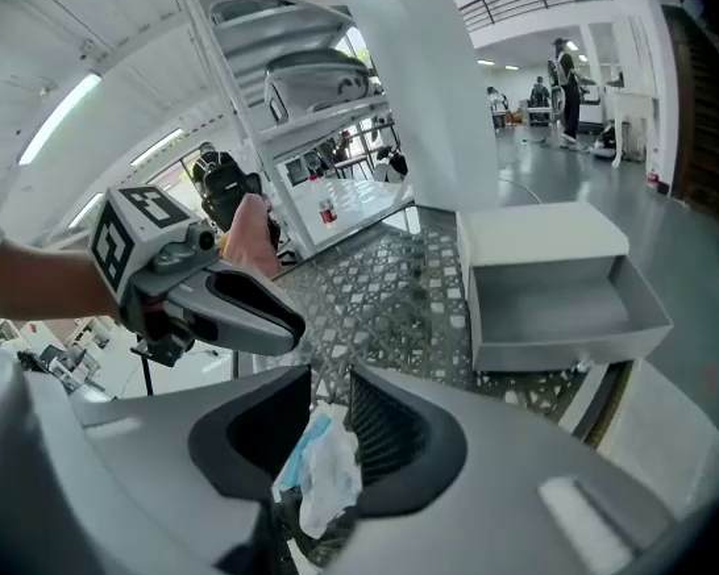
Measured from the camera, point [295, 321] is 6 in away.
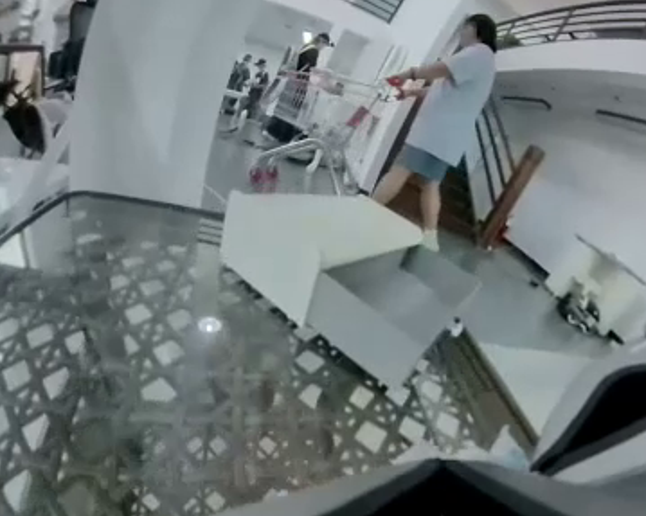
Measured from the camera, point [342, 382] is 9 in away.
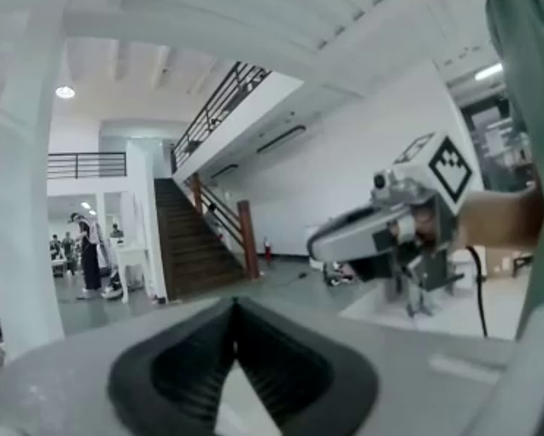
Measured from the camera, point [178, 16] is 43 in away.
